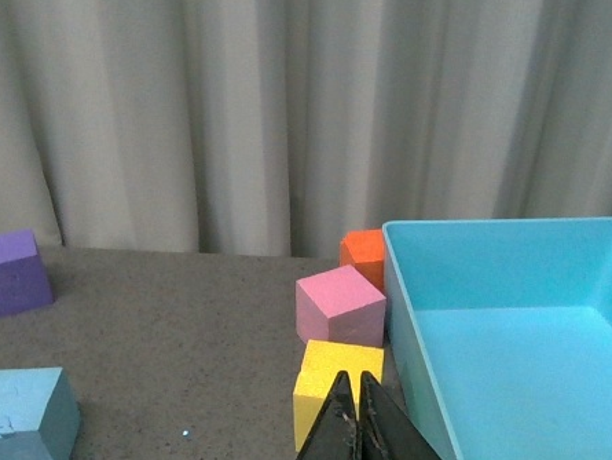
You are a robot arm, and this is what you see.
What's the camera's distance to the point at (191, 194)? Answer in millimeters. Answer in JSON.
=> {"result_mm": 641}
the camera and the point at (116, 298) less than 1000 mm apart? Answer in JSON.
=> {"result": true}
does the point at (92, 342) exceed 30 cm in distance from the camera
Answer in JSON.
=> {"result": true}
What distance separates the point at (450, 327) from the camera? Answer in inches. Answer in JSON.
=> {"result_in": 21}
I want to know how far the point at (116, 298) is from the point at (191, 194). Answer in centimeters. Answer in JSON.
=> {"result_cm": 15}
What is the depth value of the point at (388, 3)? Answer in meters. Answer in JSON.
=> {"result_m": 0.52}
